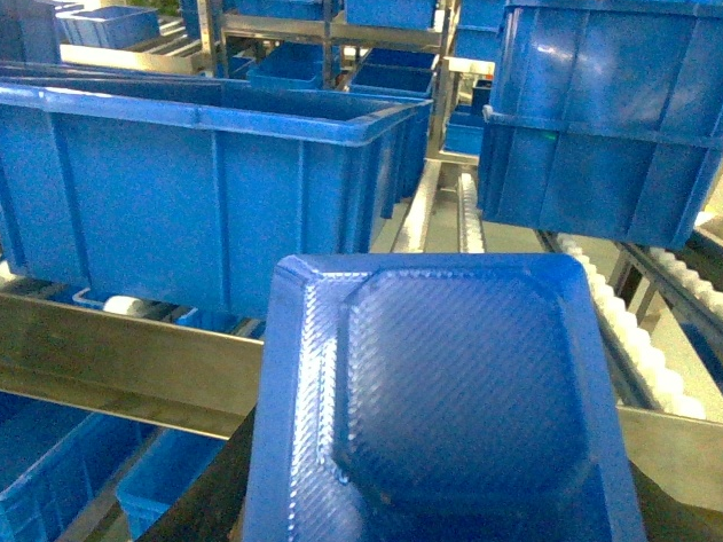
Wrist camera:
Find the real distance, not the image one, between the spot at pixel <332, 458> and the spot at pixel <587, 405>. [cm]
3.5 cm

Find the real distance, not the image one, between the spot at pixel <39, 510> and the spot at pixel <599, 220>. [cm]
96.2 cm

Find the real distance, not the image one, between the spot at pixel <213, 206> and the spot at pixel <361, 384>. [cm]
31.6 cm

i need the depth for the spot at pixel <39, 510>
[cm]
69.4 cm

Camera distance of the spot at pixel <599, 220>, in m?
0.717 m

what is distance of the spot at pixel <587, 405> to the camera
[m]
0.061 m

